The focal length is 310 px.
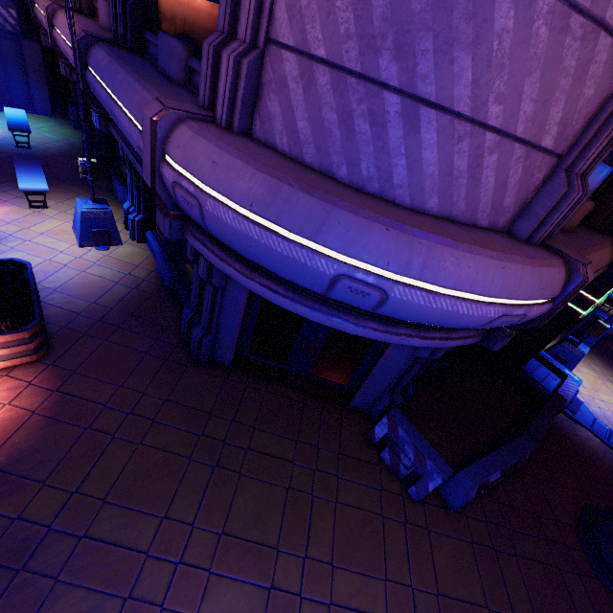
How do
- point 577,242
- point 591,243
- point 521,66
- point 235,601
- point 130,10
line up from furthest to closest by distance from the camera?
point 130,10
point 591,243
point 577,242
point 235,601
point 521,66

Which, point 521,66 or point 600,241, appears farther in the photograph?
point 600,241

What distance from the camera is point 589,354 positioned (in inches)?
506

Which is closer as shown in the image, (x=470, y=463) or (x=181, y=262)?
(x=470, y=463)

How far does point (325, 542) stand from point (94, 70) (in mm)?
9510

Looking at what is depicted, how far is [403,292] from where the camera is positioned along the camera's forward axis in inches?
131

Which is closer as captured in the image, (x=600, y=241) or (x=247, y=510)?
(x=247, y=510)

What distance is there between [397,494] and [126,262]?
8664 millimetres

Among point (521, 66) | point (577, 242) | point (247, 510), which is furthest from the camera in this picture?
point (577, 242)

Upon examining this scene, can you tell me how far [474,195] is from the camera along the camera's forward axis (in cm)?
371

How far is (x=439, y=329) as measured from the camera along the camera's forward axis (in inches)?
176

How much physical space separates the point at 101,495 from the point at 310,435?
3563 millimetres

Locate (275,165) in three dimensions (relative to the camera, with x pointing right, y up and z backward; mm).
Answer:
(-343, 1557, -3377)

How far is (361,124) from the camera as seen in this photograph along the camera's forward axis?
331 centimetres

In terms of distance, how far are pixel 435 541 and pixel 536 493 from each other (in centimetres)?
318

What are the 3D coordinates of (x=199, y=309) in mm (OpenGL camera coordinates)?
(-2300, -72, -6602)

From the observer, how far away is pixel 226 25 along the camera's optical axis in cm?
374

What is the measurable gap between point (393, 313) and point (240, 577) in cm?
423

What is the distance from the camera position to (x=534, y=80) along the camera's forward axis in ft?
9.80

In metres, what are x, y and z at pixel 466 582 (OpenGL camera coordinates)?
(2.66, -4.58, -5.08)

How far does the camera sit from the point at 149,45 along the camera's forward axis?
20.6 ft

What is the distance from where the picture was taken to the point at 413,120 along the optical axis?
10.4ft

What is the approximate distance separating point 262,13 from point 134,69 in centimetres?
307
